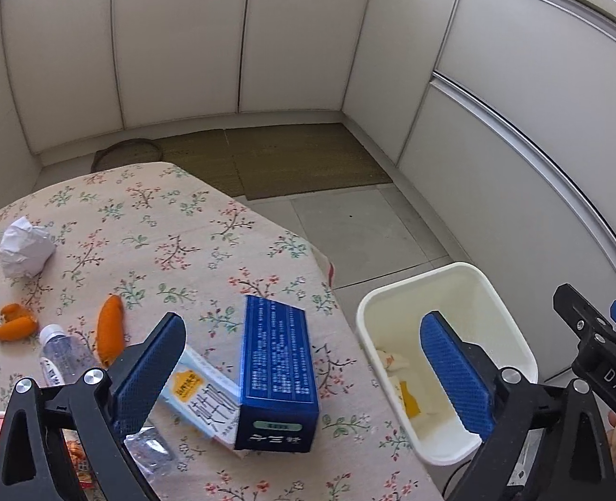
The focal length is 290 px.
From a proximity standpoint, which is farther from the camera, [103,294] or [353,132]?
[353,132]

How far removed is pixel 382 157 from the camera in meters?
0.937

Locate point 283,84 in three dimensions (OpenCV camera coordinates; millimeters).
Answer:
(-83, -562, 873)

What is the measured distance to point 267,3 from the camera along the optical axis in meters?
0.615

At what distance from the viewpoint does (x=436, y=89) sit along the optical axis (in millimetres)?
595

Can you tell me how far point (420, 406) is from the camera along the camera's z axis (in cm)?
47.7

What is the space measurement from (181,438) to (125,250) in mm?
222

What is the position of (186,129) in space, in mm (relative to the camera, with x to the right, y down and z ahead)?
(-425, -418, 890)

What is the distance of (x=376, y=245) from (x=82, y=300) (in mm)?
655

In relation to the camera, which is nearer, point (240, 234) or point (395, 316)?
point (240, 234)

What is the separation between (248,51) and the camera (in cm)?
72.9

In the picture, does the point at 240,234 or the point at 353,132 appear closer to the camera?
the point at 240,234

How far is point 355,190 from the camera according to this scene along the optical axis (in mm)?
866

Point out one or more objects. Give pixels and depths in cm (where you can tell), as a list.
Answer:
- dark blue box [277,374]: 19.3 cm
- clear plastic bottle [63,361]
- floral tablecloth [172,228]: 33.9 cm
- crumpled white paper ball [25,247]
- bin [487,299]: 36.0 cm
- light blue carton [198,399]: 19.9 cm

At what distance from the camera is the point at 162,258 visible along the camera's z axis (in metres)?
0.306

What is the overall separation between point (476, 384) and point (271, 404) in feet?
0.462

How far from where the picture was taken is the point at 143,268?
0.293m

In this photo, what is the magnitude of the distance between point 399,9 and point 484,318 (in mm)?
822
